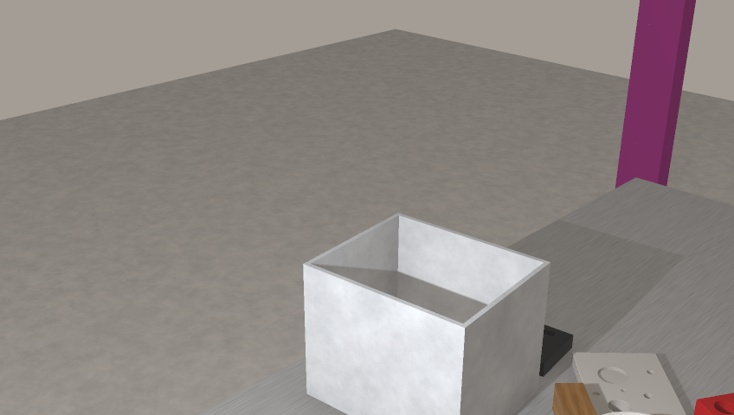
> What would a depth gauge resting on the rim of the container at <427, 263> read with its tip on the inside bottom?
7 inches
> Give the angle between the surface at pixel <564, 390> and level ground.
0°
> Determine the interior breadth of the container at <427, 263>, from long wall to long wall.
7 inches
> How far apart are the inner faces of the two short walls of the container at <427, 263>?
9 inches
